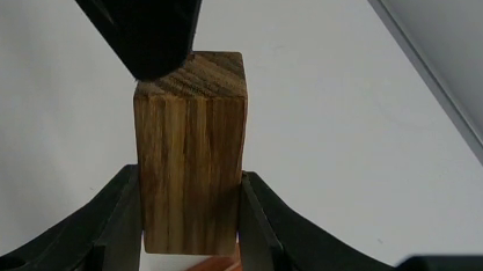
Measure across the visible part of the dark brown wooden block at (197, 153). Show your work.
Physical size ~ 2.8 cm
Opposite edges: (138, 153), (241, 153)
Size in the image = 241 - 138 = 103 px
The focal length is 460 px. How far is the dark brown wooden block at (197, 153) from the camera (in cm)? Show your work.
Depth = focal length * physical size / size in the image = 460 * 2.8 / 103 = 12.5 cm
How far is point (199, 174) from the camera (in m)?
0.128
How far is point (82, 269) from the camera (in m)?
0.072
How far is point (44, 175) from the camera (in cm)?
37.4
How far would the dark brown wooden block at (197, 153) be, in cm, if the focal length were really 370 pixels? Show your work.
Depth = focal length * physical size / size in the image = 370 * 2.8 / 103 = 10.1 cm
